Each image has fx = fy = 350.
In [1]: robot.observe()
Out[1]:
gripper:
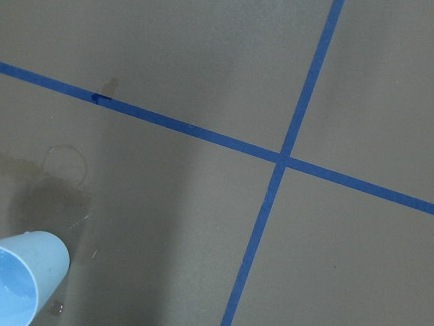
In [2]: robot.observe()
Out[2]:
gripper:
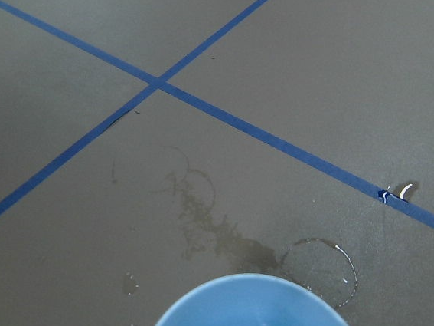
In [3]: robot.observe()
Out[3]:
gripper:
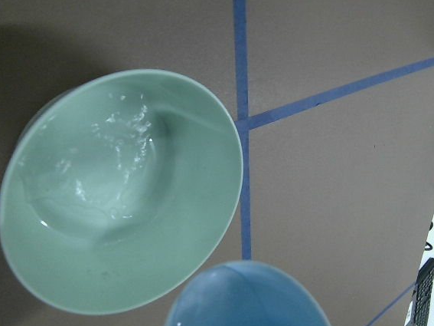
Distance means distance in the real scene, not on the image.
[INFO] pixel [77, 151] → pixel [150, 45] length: 7 cm
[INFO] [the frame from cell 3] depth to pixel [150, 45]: 18 cm
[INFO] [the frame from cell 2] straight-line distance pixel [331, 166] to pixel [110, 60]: 23 cm
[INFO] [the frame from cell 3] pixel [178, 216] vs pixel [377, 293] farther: pixel [377, 293]
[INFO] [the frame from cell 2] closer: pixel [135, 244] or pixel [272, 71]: pixel [135, 244]
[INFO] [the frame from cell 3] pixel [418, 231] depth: 54 cm
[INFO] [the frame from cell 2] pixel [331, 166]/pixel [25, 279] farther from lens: pixel [331, 166]
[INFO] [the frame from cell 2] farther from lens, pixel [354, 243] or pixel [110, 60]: pixel [110, 60]
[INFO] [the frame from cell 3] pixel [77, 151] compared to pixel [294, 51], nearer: pixel [77, 151]
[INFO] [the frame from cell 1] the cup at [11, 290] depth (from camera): 33 cm
